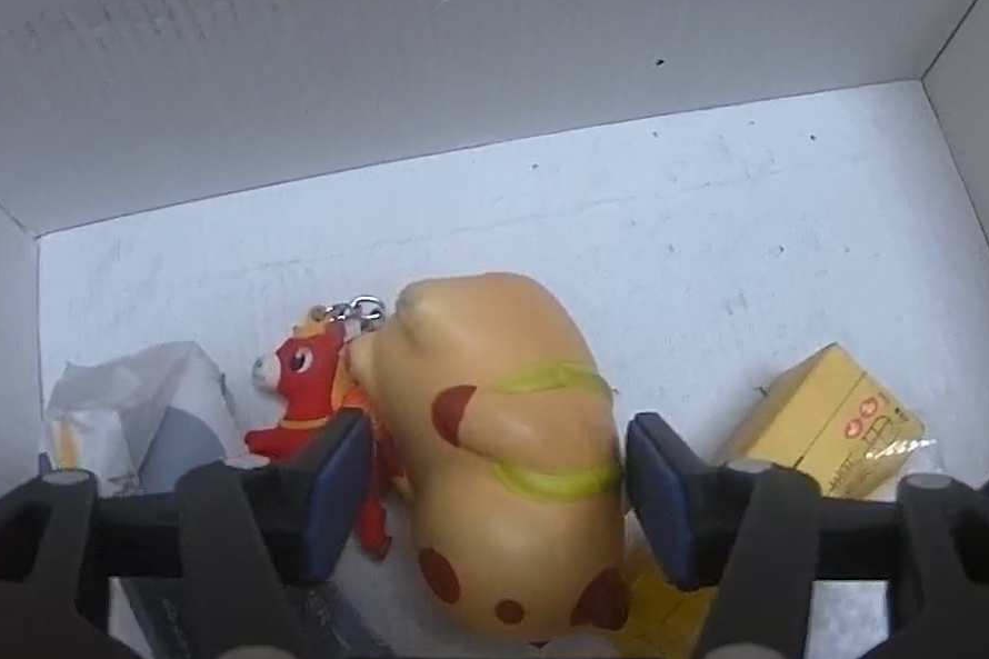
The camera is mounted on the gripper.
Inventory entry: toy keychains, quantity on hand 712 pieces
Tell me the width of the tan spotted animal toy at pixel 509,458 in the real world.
4.1 centimeters
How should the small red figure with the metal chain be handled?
Gently, without snagging the chain.
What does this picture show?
A gripper is reaching into a white box that holds a few toys and small packages.
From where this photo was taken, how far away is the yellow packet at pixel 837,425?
16.2 centimeters
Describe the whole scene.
The view looks down into a white box with scuffs and small dark specks on its floor. A plump tan toy with reddish spots lies in the middle, next to a red animal keychain, with a yellow box to the right and a pale wrapped item to the left. Two dark gripper jaws with blue pads reach in from the bottom on either side of the tan toy.
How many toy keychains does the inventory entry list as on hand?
The entry lists 712 pieces on hand.
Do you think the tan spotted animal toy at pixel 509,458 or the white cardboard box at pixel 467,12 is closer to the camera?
the tan spotted animal toy
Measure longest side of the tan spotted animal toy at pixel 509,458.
6.9 centimeters
